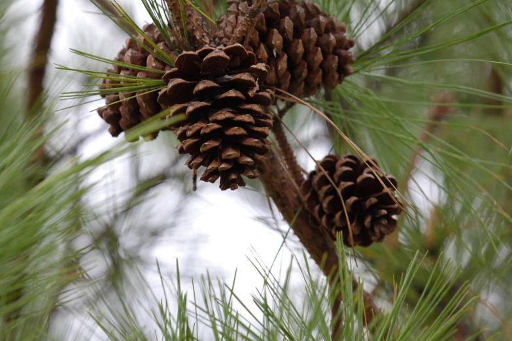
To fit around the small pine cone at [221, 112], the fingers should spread seven centimetres.
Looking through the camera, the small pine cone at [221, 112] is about fifty centimetres away.
